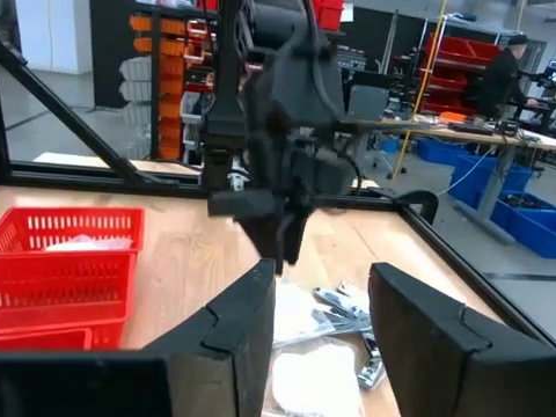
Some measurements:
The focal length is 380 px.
Looking at the point at 547,232 and the point at 458,219, what sits nearer the lens is the point at 547,232.
A string stretched from the point at 174,195 to the point at 458,219 would measure 9.2 ft.
The camera is separated from the point at 165,138 by 9.0 ft.
The point at 174,195 has a depth from the camera of 2.2 ft.
